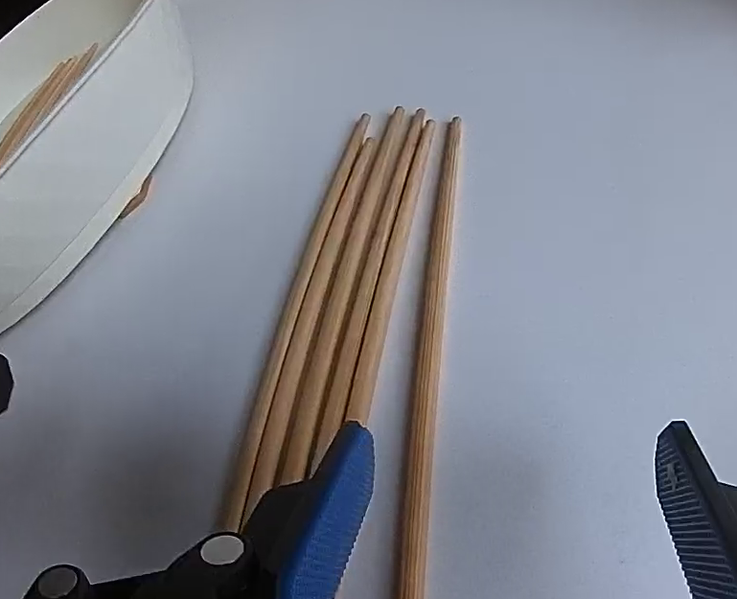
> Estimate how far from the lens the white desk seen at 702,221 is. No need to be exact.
Roughly 18 cm
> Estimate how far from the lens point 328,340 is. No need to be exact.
Roughly 20 cm
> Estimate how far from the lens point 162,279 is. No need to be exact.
Roughly 26 cm
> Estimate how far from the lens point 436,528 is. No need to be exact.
Roughly 16 cm
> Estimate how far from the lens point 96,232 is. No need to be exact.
Roughly 28 cm
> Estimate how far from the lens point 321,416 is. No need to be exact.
Roughly 19 cm
